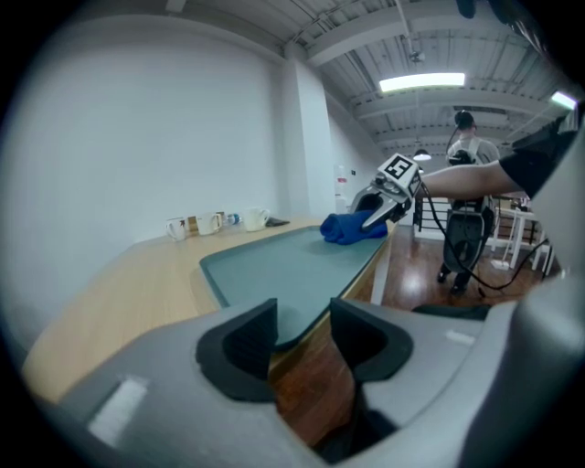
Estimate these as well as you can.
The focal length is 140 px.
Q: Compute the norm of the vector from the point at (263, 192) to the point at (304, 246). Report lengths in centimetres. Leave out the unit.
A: 98.9
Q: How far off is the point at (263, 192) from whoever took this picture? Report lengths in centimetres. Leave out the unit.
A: 116.0
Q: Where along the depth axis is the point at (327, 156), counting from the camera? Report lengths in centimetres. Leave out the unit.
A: 134.3
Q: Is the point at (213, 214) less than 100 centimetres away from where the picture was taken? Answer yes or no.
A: yes
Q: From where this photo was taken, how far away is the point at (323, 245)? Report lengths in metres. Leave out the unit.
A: 0.293
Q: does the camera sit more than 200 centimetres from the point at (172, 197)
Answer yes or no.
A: no
